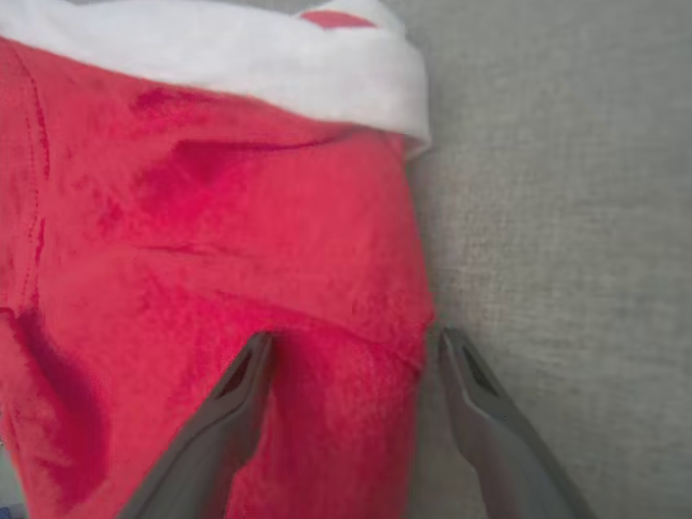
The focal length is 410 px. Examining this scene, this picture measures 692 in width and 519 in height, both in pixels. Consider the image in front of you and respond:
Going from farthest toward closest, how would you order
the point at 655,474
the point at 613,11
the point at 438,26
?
the point at 438,26, the point at 613,11, the point at 655,474

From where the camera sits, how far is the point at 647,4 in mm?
96

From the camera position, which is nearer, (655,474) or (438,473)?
(655,474)

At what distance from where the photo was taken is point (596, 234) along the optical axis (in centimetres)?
9.2

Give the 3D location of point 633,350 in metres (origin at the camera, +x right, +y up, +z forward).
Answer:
(0.061, -0.019, 0.084)

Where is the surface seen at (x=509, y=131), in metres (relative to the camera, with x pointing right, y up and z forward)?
(0.044, 0.035, 0.110)

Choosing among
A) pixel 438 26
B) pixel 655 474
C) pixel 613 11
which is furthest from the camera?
pixel 438 26

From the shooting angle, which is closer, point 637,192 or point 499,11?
point 637,192

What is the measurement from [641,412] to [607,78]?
0.256 ft

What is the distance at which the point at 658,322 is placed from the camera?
82 millimetres

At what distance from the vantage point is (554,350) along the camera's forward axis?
9.2cm

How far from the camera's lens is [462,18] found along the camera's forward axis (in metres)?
0.128

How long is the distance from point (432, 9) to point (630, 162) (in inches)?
3.33

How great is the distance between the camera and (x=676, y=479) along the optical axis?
2.95 inches

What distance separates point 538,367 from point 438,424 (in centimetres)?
3.1

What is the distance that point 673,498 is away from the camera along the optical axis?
7.5 centimetres

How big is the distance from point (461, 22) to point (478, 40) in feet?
0.035

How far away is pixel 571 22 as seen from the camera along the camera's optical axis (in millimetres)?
107

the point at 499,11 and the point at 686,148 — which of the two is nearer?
the point at 686,148

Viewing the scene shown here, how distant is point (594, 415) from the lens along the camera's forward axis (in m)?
0.085

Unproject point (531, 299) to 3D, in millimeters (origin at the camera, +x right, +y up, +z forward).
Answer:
(45, -10, 97)

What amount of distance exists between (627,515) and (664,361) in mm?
32

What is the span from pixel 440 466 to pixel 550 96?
0.332 ft
